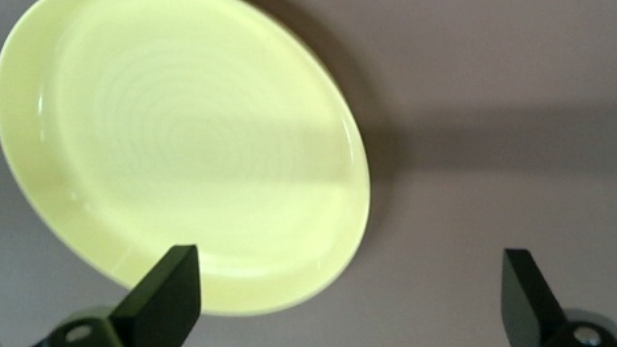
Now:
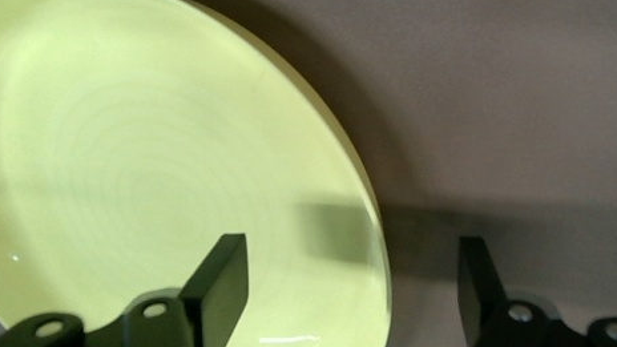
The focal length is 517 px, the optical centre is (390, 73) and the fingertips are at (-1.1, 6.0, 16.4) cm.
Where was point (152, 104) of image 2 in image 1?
[181, 65]
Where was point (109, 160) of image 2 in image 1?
[148, 110]
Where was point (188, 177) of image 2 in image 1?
[212, 119]
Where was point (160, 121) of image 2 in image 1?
[188, 78]
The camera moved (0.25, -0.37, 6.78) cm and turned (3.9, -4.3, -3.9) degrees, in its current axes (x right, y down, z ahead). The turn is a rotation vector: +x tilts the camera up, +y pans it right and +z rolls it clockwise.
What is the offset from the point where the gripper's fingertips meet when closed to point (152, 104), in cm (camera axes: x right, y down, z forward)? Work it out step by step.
In image 1: (181, 65)
Lens distortion: small
Without the rotation = (181, 65) rotated by (-3.9, 4.3, 3.9) degrees = (225, 87)
Parallax in x = 225 − 152 = 73 px
Pixels from centre = 225 − 390 = -165 px
Depth = (focal length × move right − pixels from centre × move ahead) ÷ parallax = (517 × 0.25 − (-165) × 6.78) ÷ 73 = (129.25 − (-1118.7)) ÷ 73 = 1247.95 ÷ 73 = 17.1 cm
Right of the camera = (x − centre x) × depth ÷ focal length = (152 − 390) × 17.1 ÷ 517 = -7.9 cm
Down from the camera = (y − centre y) × depth ÷ focal length = (104 − 73) × 17.1 ÷ 517 = 1.0 cm
From the fingertips = (right, down, depth) − fingertips = (-7.9, 1.0, 17.1) − (-1.1, 6.0, 16.4) = (-6.8, -5.0, 0.7) cm
Is that point where the fingertips would close? no
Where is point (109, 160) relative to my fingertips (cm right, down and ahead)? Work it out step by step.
In image 1: (148, 110)
Lens distortion: small
Without the rotation = (148, 110) rotated by (-3.9, 4.3, 3.9) degrees = (189, 129)
Parallax in x = 189 − 109 = 80 px
Pixels from centre = 189 − 390 = -201 px
Depth = (focal length × move right − pixels from centre × move ahead) ÷ parallax = (517 × 0.25 − (-201) × 6.78) ÷ 80 = (129.25 − (-1362.78)) ÷ 80 = 1492.03 ÷ 80 = 18.7 cm
Right of the camera = (x − centre x) × depth ÷ focal length = (109 − 390) × 18.7 ÷ 517 = -10.2 cm
Down from the camera = (y − centre y) × depth ÷ focal length = (160 − 73) × 18.7 ÷ 517 = 3.1 cm
From the fingertips = (right, down, depth) − fingertips = (-10.2, 3.1, 18.7) − (-1.1, 6.0, 16.4) = (-9.1, -2.9, 2.3) cm
Is that point where the fingertips would close? no
